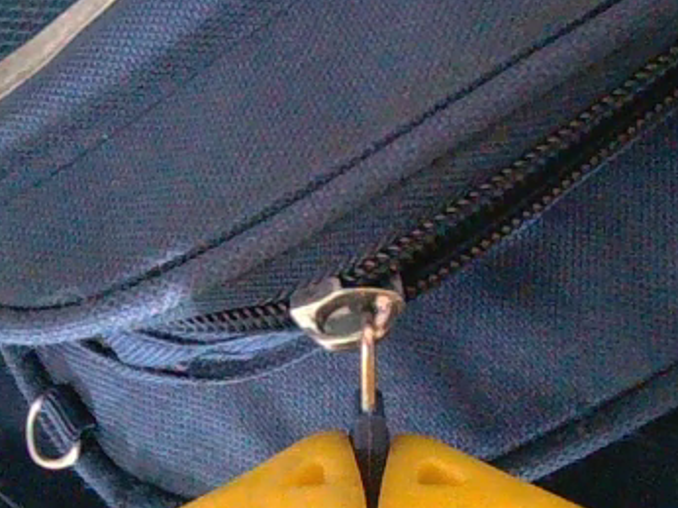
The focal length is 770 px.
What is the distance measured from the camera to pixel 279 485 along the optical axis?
8.0 centimetres

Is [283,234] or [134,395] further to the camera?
[134,395]

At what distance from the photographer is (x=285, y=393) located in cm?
11.1

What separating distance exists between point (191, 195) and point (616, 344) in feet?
0.20

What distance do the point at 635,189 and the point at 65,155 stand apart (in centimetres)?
8.1

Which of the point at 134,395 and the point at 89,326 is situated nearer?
the point at 89,326

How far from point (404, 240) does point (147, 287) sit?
1.28 inches

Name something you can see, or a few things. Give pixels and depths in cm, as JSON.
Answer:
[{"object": "slider", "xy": [345, 308], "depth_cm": 9.1}]

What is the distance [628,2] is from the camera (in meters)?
0.09

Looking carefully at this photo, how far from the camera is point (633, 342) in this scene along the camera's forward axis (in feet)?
0.35

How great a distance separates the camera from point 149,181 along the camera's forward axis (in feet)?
0.34

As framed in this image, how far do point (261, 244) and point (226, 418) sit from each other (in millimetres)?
33

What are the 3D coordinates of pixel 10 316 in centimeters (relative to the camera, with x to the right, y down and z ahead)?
(-4.3, 0.8, 10.3)

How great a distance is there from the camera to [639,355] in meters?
0.11

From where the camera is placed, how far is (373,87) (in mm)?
98

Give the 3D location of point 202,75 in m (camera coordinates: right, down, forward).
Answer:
(-0.019, -0.025, 0.105)

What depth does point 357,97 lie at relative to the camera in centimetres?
9.8
